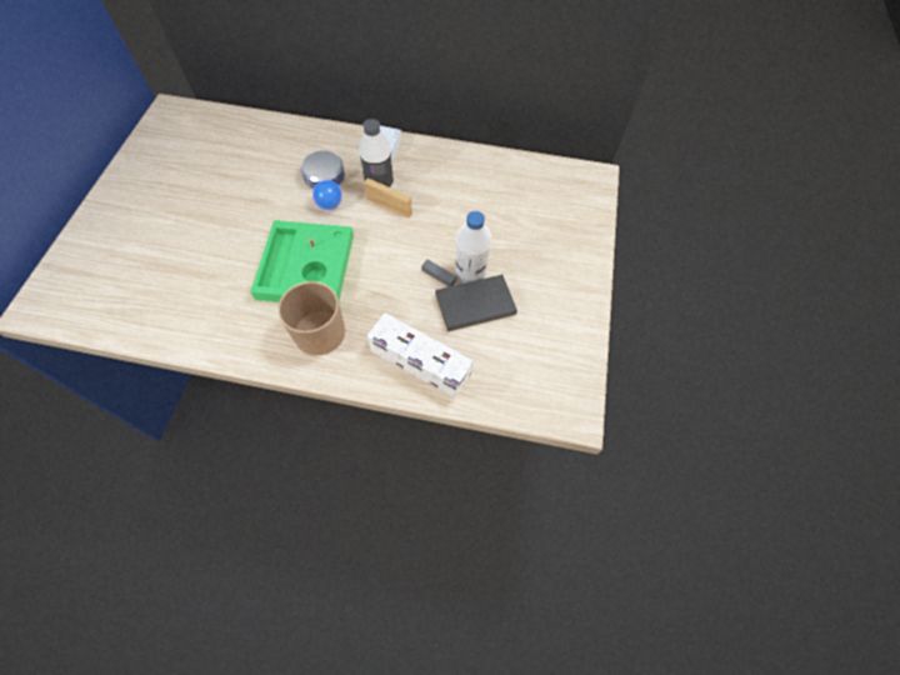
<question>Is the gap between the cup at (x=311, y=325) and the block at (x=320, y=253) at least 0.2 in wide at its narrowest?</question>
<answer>Yes.</answer>
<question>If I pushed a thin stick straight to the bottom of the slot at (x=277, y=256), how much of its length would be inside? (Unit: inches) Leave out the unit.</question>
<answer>0.7</answer>
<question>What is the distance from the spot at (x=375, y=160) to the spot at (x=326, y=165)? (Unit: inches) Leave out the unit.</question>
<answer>5.2</answer>
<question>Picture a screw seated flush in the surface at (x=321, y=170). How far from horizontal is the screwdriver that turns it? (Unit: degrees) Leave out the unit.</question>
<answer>90</answer>
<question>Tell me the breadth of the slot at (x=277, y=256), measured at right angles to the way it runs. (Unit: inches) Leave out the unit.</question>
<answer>1.6</answer>
